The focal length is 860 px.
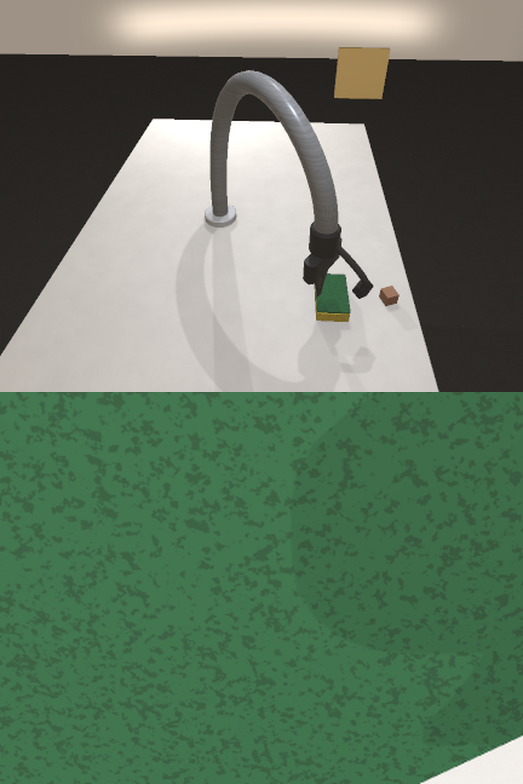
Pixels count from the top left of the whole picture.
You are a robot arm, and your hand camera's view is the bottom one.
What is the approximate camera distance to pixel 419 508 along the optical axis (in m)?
0.085

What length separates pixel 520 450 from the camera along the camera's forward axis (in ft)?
0.264

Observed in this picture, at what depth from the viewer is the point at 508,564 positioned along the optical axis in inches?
3.47

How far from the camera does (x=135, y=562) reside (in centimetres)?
9.2

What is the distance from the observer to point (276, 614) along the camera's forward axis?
0.309 ft

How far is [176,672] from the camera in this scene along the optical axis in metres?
0.100

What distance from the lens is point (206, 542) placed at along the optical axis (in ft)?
0.294

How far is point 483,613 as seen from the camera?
9.2 cm

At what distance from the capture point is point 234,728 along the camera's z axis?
4.13 inches
